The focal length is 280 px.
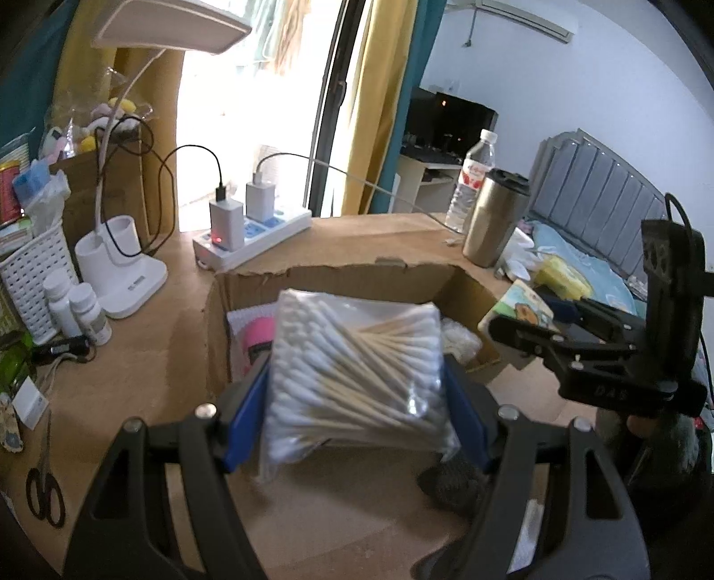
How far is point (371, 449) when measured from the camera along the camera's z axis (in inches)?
7.47

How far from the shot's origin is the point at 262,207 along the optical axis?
1.197 ft

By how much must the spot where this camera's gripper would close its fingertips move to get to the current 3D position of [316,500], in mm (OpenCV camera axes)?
(-27, 115, 19)

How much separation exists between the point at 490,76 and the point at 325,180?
1575 millimetres

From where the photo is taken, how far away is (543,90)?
1.252 metres

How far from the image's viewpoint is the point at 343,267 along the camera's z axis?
0.819 ft

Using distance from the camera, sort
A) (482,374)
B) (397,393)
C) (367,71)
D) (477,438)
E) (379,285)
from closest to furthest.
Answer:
1. (477,438)
2. (397,393)
3. (482,374)
4. (379,285)
5. (367,71)

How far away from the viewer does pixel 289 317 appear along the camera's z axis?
11.2cm

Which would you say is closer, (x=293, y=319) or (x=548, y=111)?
(x=293, y=319)

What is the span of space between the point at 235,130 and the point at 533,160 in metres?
2.142

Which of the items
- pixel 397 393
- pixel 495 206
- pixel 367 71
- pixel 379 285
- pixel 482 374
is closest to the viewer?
pixel 397 393

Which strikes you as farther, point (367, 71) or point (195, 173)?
point (195, 173)

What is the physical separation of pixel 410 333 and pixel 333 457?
0.133 meters

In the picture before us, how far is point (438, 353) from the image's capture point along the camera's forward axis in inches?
4.27

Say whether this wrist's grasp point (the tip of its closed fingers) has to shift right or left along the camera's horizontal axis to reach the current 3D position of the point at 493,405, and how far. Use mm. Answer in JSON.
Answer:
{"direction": "right", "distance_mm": 47}

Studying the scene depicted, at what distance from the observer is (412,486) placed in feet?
0.549

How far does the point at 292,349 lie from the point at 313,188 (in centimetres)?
128.2

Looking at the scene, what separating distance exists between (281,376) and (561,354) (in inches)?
5.69

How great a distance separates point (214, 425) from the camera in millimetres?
67

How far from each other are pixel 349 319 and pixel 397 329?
0.021m

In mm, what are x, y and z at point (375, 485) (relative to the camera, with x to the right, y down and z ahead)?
(16, 147, 166)

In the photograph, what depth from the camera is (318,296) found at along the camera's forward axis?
0.390 feet

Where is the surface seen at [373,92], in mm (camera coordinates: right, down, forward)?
(66, -686, 778)

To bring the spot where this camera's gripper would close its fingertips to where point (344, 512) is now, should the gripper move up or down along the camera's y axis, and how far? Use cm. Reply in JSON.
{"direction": "down", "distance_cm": 12.3}

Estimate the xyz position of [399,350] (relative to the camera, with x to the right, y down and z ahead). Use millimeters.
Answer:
(18, 25, 107)

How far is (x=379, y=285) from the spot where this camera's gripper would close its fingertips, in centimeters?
15.1

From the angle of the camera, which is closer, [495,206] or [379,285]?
[379,285]
